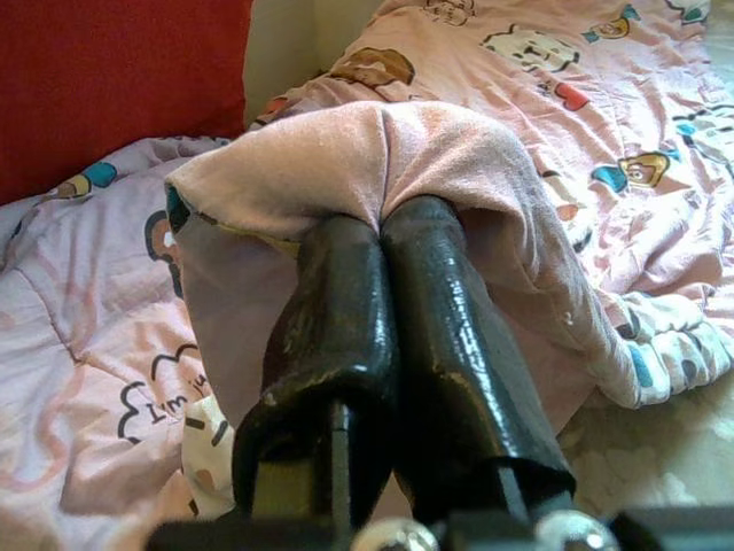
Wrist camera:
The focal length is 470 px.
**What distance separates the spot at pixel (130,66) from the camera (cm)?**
~52.0 cm

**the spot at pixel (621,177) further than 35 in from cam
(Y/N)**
N

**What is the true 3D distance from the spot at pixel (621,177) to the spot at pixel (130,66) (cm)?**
~62.6 cm

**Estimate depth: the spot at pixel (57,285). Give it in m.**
~0.413 m

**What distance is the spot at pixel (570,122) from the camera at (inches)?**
~27.7 in

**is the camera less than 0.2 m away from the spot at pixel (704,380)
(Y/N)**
N

